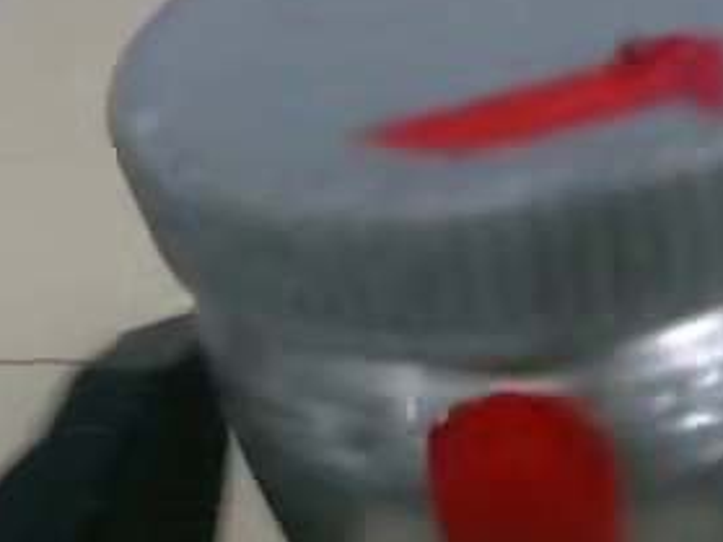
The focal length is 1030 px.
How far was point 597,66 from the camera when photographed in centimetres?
5.6

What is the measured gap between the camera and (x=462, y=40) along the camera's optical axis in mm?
60

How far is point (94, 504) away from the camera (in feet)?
0.212

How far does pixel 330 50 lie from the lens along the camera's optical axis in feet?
0.204

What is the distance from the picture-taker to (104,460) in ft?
0.222

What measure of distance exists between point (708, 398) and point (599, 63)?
2.0 cm

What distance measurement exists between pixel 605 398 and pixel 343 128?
20 mm

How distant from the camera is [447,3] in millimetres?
63

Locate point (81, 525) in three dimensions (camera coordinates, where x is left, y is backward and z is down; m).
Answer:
(0.017, -0.064, 0.015)

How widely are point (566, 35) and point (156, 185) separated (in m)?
0.025

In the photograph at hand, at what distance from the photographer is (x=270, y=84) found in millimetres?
61

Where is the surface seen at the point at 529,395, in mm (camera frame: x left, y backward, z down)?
(-9, -55, 7)

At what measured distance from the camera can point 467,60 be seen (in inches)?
2.31

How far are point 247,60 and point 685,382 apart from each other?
0.032 m

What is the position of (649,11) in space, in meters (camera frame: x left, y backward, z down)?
(-0.017, -0.059, -0.015)

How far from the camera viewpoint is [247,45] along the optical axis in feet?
0.212
